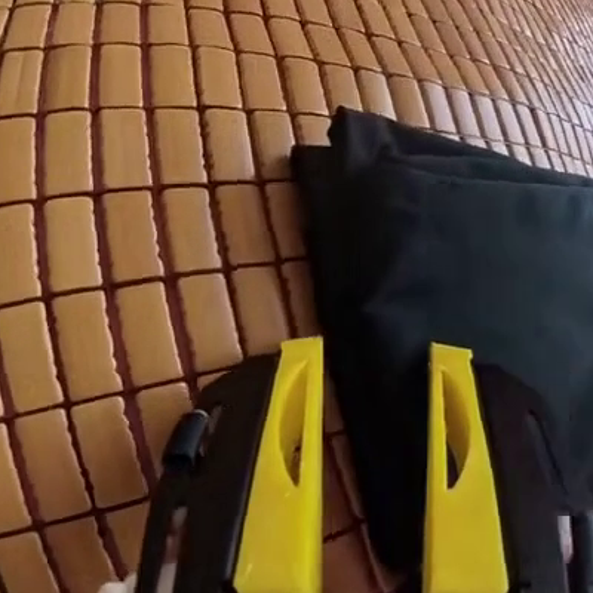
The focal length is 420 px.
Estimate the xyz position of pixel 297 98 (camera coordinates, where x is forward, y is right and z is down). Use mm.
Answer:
(221, -3, -109)

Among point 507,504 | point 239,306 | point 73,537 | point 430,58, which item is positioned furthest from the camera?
point 430,58

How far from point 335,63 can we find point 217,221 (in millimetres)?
137

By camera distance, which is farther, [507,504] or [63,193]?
[63,193]

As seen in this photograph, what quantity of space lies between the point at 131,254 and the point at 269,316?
0.06 m

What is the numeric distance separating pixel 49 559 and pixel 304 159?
0.20 metres

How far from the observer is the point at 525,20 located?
1.252ft

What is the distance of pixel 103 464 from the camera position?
5.63 inches

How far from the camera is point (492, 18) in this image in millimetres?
343

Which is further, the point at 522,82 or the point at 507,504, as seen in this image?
the point at 522,82

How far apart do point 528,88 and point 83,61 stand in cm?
35.7

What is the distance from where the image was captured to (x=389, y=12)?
28.2 cm

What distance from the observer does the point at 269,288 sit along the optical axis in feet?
0.61

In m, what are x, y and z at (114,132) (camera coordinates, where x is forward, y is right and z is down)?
(0.177, -0.084, -0.074)

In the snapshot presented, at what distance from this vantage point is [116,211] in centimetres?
17.0

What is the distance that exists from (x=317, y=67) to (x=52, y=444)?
23.6 centimetres

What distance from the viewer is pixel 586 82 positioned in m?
0.41

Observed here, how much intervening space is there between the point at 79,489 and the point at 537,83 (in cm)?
46.1

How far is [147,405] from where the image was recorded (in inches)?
6.10

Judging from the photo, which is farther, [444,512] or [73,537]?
[73,537]

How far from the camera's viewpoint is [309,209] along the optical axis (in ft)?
0.64

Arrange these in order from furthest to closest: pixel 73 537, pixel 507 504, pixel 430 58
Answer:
pixel 430 58
pixel 73 537
pixel 507 504

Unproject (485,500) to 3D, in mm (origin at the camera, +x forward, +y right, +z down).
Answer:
(67, 34, 38)
